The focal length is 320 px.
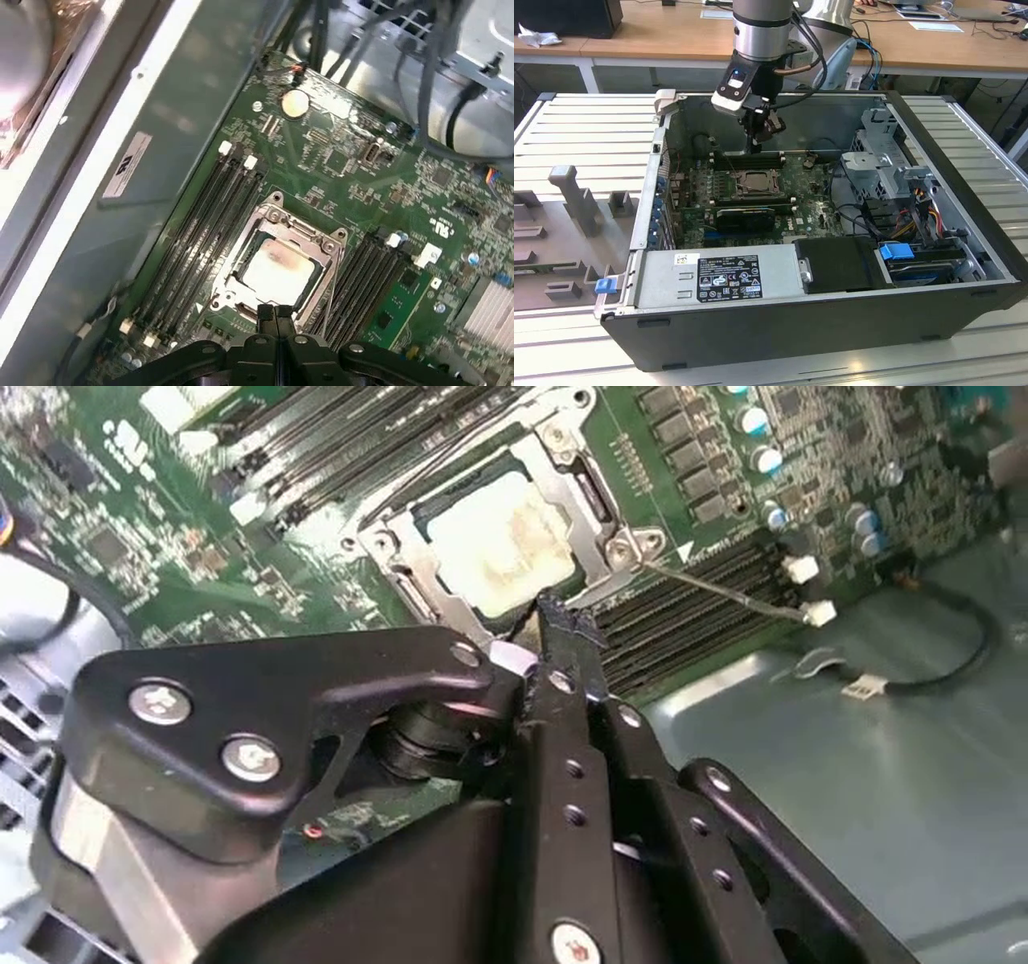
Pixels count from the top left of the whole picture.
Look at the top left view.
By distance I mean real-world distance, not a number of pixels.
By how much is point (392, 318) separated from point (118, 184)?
19.5 centimetres

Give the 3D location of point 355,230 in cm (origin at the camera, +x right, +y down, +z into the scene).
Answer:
(7.6, 2.5, 24.0)

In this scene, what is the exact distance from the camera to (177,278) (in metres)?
0.242

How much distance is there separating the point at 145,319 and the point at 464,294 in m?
0.242

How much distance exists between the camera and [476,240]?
23.8cm

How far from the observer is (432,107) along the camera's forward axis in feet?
0.821

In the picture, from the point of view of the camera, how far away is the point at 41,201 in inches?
3.61

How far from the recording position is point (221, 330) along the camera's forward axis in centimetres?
24.3

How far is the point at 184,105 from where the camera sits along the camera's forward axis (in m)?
0.149

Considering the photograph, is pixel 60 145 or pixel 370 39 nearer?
pixel 60 145

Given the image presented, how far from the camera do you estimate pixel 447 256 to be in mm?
239

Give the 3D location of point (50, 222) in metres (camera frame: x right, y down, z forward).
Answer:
(-0.060, 0.008, 0.093)

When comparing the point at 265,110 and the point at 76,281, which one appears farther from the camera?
the point at 265,110

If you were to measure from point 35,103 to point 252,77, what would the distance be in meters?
0.181

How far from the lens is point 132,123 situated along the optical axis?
9.3 cm

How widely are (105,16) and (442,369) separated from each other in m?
0.367

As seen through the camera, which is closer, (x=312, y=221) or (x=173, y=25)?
(x=173, y=25)
